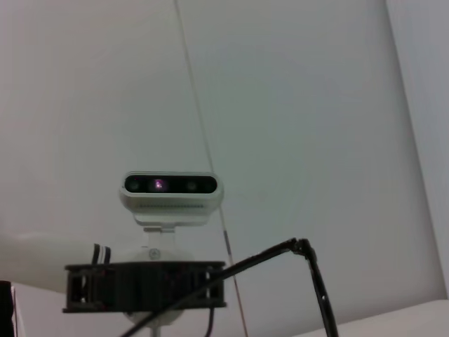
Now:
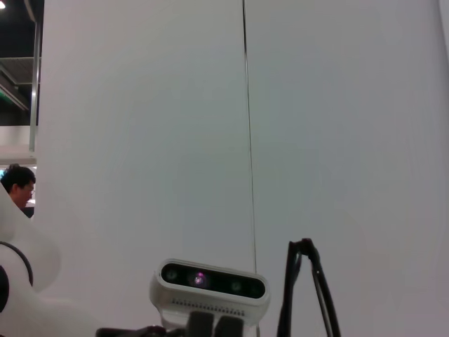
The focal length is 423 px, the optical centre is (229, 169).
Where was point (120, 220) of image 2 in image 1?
[76, 153]
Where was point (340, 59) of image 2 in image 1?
out of view
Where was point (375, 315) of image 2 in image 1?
[328, 198]
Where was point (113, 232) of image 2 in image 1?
[72, 166]
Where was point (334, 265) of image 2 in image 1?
[287, 160]
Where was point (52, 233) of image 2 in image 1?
[11, 176]
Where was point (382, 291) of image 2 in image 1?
[331, 175]
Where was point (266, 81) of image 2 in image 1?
out of view
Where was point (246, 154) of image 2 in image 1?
[190, 67]
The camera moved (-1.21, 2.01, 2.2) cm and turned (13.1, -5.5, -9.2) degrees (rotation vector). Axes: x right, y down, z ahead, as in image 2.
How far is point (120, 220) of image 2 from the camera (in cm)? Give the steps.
In image 1: (76, 153)
Lens distortion: small
Without the rotation = (76, 153) rotated by (-13.1, 5.5, 9.2) degrees = (116, 229)
Shift in y = 229 - 220 = 9 px, too small to triangulate
Depth ≈ 79.3 cm
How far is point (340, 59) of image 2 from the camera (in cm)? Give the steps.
In image 1: out of view, so can't triangulate
Depth ≈ 85.4 cm
